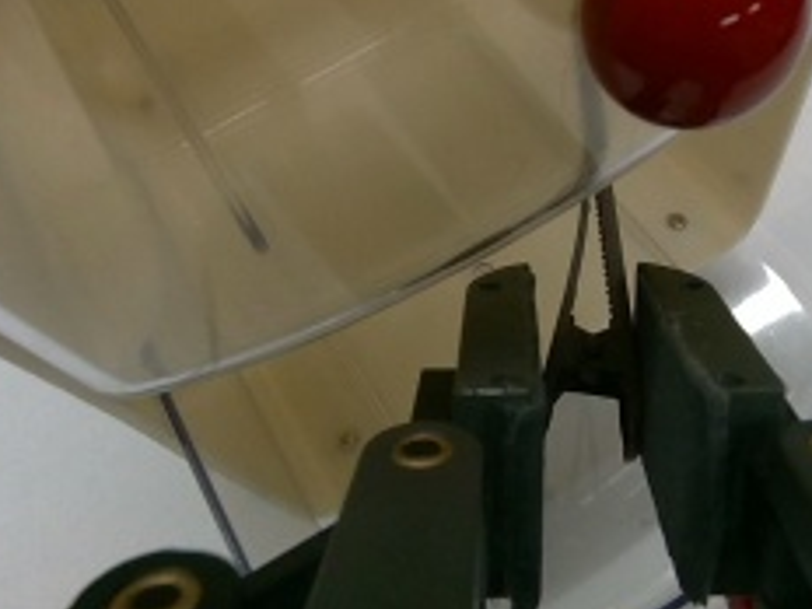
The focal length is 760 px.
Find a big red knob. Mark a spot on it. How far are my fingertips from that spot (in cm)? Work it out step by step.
Where the fingertips would meet: at (586, 327), depth ≈ 11.4 cm
Big red knob: at (694, 5), depth ≈ 5.6 cm
Ahead = object depth − fingertip depth = 5.6 − 11.4 = -5.8 cm
Right of the fingertips ≈ 0.3 cm
Down from the fingertips ≈ -2.7 cm
Straight-line distance = √(ahead² + right² + down²) = √((-5.8)² + 0.3² + (-2.7)²) = 6.4 cm
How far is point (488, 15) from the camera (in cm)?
22.4
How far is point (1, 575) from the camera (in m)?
0.178
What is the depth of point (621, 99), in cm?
6.4
